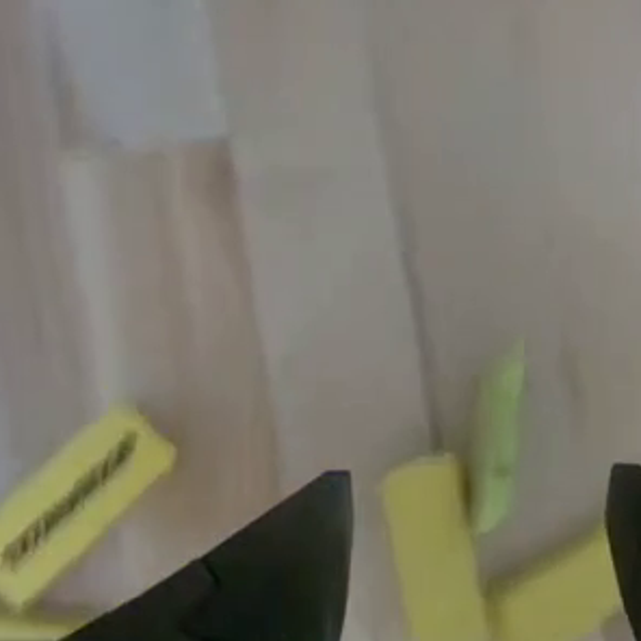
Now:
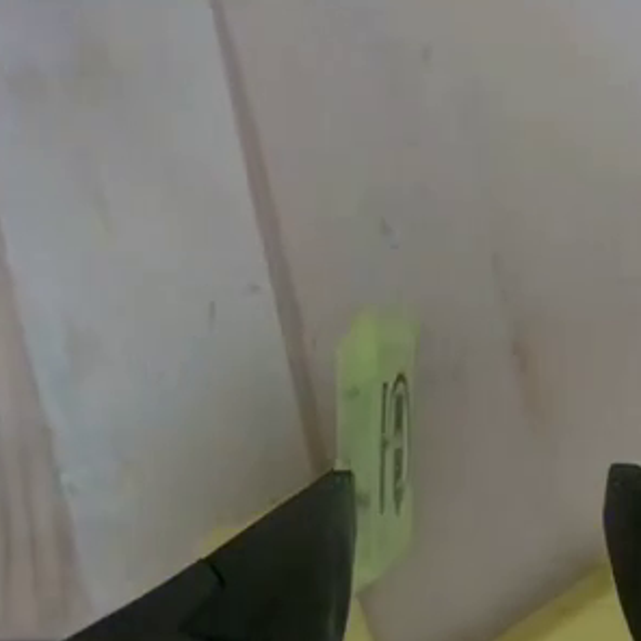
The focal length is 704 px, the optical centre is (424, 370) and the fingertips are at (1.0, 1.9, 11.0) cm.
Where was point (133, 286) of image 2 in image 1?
[328, 323]
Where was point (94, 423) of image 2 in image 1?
[300, 404]
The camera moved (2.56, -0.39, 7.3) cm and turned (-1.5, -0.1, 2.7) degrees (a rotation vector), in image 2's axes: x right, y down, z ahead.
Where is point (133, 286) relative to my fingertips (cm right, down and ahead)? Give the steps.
Same point in image 1: (328, 323)
Lens distortion: small
Without the rotation = (328, 323) rotated by (1.5, 0.1, -2.7) degrees = (327, 309)
Shift in x = 327 - 133 = 194 px
Pixels from centre = 327 - 424 = -97 px
Depth = (focal length · move right - pixels from centre · move ahead) / shift = (704 · 2.56 - (-97) · 7.3) / 194 = (1802.24 - (-708.1)) / 194 = 2510.34 / 194 = 12.9 cm
Right of the camera = (x - centre x) · depth / focal length = (133 - 424) · 12.9 / 704 = -5.3 cm
Down from the camera = (y - centre y) · depth / focal length = (286 - 370) · 12.9 / 704 = -1.5 cm
From the fingertips = (right, down, depth) - fingertips = (-5.3, -1.5, 12.9) - (1.0, 1.9, 11.0) = (-6.3, -3.4, 1.9) cm
Between the fingers? no
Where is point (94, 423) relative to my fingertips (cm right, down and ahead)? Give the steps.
Same point in image 1: (300, 404)
Lens distortion: small
Without the rotation = (300, 404) rotated by (1.5, 0.1, -2.7) degrees = (303, 391)
Shift in x = 303 - 94 = 209 px
Pixels from centre = 303 - 424 = -121 px
Depth = (focal length · move right - pixels from centre · move ahead) / shift = (704 · 2.56 - (-121) · 7.3) / 209 = (1802.24 - (-883.3)) / 209 = 2685.54 / 209 = 12.8 cm
Right of the camera = (x - centre x) · depth / focal length = (94 - 424) · 12.8 / 704 = -6.0 cm
Down from the camera = (y - centre y) · depth / focal length = (423 - 370) · 12.8 / 704 = 1.0 cm
From the fingertips = (right, down, depth) - fingertips = (-6.0, 1.0, 12.8) - (1.0, 1.9, 11.0) = (-7.0, -0.9, 1.8) cm
Between the fingers? no
